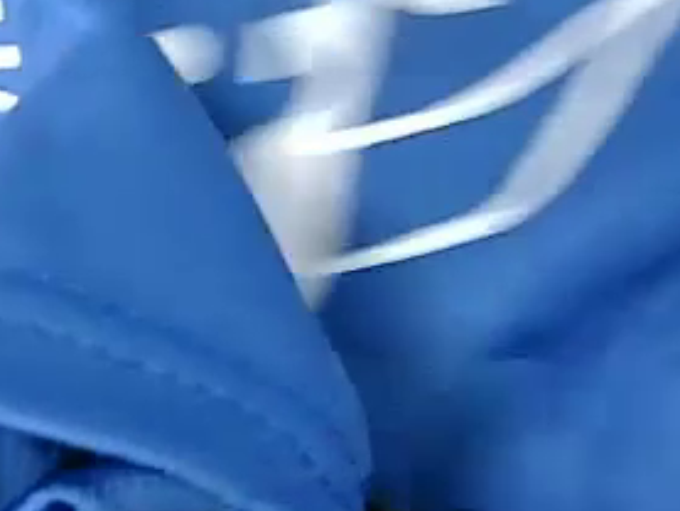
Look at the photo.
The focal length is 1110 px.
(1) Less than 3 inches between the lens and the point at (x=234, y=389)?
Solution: No
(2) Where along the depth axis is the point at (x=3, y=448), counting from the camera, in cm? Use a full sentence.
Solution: Looking through the camera, the point at (x=3, y=448) is about 11.5 centimeters away.
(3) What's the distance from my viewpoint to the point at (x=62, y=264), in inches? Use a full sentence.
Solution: The point at (x=62, y=264) lies at roughly 4.8 inches from the camera.
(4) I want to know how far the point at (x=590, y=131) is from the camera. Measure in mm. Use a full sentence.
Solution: The point at (x=590, y=131) sits 161 millimeters from the camera.
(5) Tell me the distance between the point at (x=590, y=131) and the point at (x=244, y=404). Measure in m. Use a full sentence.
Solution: The straight-line distance between the point at (x=590, y=131) and the point at (x=244, y=404) is 0.071 meters.
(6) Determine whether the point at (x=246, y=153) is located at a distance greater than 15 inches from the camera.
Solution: No
